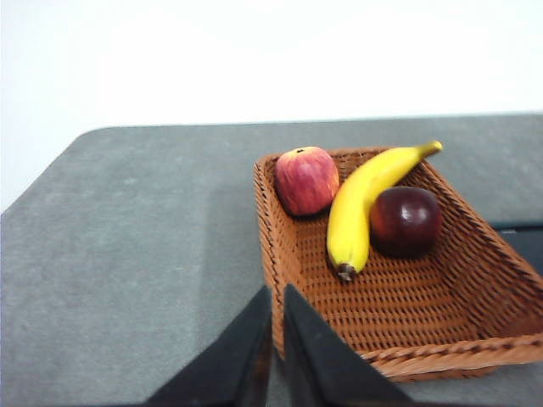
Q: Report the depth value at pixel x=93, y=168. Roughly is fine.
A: 571 millimetres.
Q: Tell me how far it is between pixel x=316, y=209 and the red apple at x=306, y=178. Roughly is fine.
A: 37 millimetres.
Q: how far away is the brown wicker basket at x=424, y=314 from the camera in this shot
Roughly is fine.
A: 317 millimetres.
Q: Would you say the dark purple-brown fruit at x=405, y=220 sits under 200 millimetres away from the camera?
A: No.
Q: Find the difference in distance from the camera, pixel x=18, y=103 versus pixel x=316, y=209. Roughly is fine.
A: 259 millimetres.
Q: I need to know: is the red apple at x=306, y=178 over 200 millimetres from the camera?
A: Yes.
